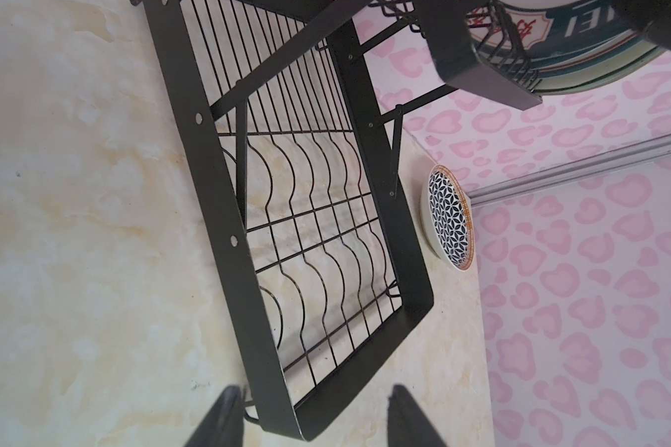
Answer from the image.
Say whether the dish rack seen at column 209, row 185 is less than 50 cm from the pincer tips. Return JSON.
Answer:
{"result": true}
